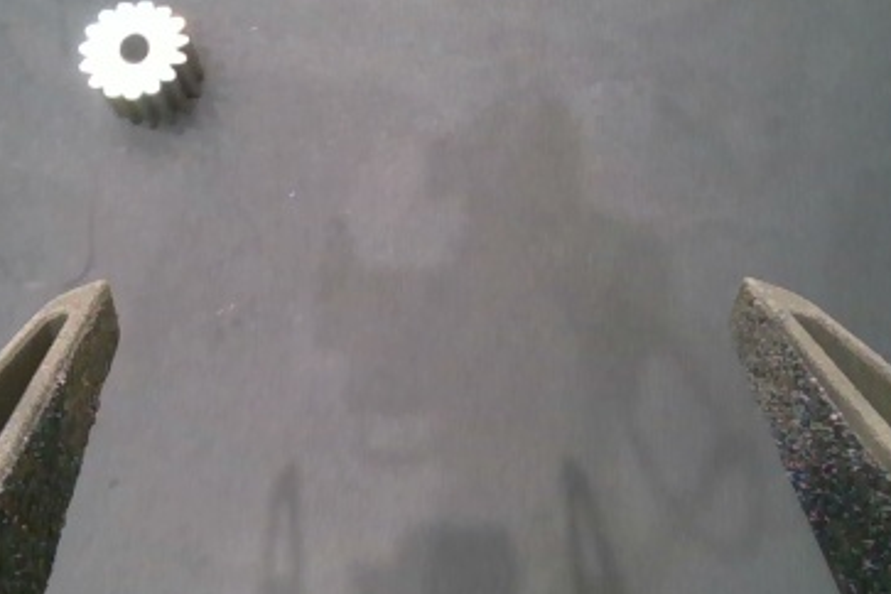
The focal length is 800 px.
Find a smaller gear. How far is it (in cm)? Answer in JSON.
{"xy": [138, 67], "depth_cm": 31.1}
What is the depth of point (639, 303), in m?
0.302
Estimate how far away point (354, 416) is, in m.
0.302
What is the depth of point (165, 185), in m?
0.328
